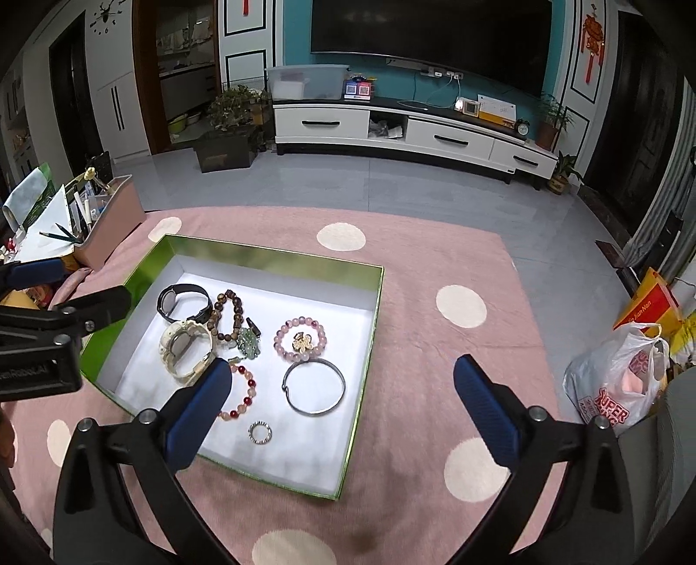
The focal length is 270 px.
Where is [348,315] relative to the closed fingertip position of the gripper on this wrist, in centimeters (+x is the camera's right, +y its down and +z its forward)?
(0.3, 0.1, 17.3)

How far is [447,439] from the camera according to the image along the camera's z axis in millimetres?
211

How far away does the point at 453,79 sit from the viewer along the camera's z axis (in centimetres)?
133.9

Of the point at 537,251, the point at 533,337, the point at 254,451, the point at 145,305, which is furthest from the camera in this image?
the point at 537,251

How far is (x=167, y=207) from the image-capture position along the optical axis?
49.86 inches

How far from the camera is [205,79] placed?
7.746 feet

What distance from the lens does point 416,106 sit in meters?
1.40

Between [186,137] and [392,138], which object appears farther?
[186,137]

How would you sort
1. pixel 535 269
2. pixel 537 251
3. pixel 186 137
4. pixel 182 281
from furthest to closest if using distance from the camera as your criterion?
pixel 186 137 > pixel 537 251 > pixel 535 269 > pixel 182 281

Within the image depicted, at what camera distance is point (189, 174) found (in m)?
1.53

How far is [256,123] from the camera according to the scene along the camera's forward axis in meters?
1.56

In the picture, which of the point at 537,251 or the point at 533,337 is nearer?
the point at 533,337

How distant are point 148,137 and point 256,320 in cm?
272.2

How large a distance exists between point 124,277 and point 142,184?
1.82 metres

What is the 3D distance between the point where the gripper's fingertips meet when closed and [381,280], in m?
0.12

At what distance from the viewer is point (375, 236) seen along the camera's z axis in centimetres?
40.2

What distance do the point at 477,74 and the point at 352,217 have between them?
5.825ft

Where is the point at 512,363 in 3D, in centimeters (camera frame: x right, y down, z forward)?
(20.0, 9.7, 26.4)

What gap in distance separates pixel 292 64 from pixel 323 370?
199.1 centimetres

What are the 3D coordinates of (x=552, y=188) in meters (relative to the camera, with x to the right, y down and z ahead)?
(1.735, -0.785, 1.632)

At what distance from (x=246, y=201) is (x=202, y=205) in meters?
0.26

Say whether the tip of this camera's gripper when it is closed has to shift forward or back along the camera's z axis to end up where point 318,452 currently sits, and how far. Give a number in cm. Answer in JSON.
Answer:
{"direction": "forward", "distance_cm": 7.2}

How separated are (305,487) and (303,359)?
0.13 m

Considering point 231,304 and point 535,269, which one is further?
point 535,269

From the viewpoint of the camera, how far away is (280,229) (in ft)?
1.33

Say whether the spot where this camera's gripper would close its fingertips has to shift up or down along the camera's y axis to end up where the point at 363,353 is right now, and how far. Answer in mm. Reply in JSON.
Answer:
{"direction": "down", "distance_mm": 37}

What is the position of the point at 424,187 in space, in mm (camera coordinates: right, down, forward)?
(469, -556, 1448)
